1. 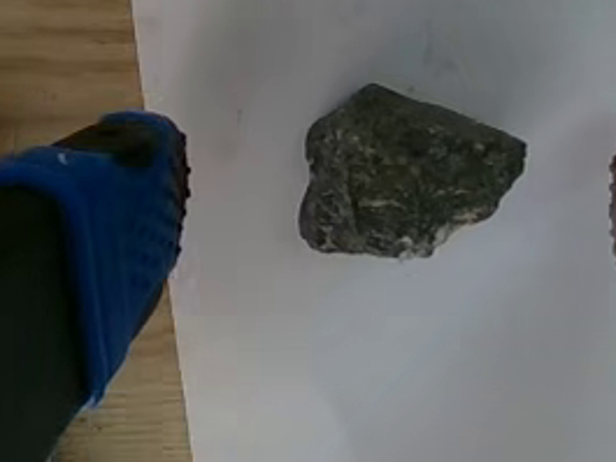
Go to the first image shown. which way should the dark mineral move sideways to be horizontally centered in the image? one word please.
left
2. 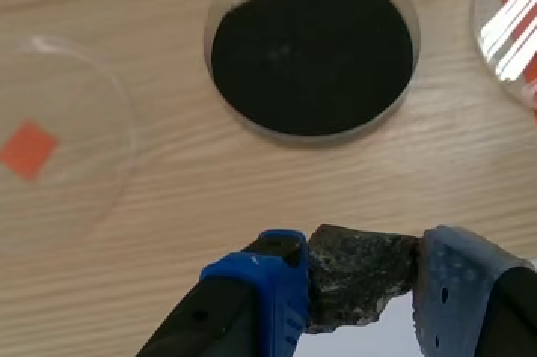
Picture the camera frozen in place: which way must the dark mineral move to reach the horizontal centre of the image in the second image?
left
